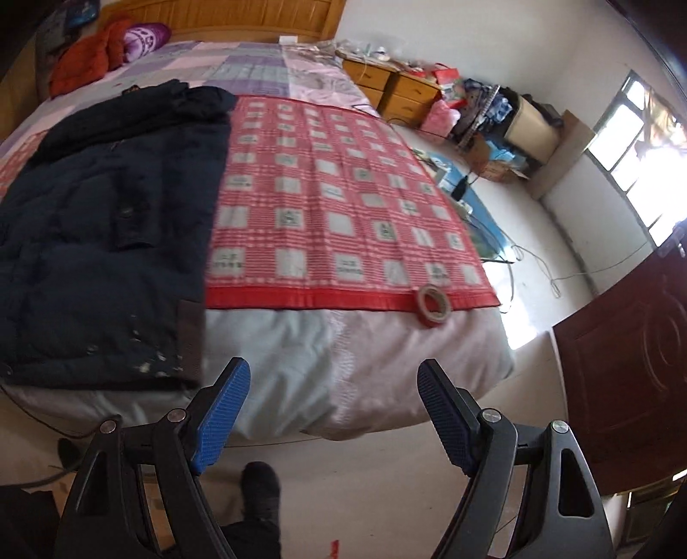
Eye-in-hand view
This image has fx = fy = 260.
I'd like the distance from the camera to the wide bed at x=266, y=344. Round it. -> 28 cm
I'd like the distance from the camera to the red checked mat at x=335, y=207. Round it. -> 42 cm
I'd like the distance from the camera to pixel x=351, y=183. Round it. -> 48 cm
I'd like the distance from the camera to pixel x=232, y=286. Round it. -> 29 cm
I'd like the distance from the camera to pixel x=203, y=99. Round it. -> 41 cm
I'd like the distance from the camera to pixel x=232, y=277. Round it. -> 30 cm
